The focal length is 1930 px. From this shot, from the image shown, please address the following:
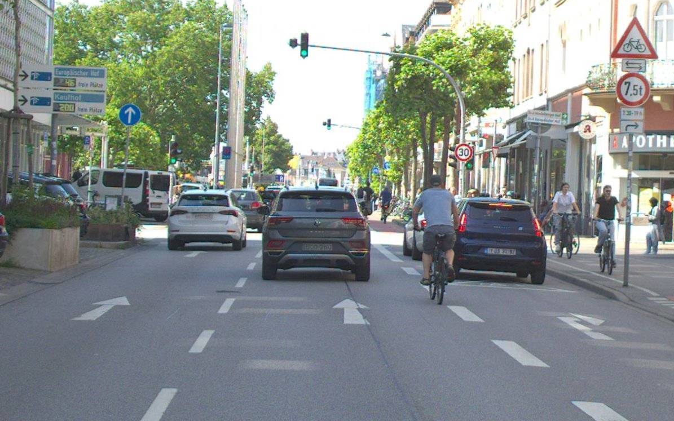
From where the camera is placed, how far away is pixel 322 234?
1211 inches

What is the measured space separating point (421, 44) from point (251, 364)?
2433 inches

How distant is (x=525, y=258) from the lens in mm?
33940

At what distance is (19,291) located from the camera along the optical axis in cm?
2709

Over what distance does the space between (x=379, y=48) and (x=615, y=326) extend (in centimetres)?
4252

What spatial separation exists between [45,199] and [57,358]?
683 inches

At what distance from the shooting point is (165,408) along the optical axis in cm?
1324

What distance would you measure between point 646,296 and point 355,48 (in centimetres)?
3642

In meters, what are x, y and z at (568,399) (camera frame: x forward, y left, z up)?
(14.58, -1.75, -1.43)

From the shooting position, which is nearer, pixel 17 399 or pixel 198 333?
pixel 17 399

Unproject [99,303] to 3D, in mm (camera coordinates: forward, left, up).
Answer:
(24732, 3022, -1176)

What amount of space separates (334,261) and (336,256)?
0.42ft

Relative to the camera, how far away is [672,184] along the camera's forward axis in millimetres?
64810

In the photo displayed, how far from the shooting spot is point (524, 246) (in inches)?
1337

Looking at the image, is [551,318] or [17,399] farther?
[551,318]

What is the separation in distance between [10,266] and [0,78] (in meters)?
34.8

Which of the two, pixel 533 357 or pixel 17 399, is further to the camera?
pixel 533 357

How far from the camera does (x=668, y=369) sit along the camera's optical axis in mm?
17984

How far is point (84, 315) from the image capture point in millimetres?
22267

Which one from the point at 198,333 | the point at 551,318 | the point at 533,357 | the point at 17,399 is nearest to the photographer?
the point at 17,399

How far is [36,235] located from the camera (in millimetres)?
33389

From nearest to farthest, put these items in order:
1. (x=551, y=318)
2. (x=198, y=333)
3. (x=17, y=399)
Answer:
1. (x=17, y=399)
2. (x=198, y=333)
3. (x=551, y=318)

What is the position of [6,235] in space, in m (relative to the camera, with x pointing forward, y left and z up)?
(30.94, 5.24, -0.40)
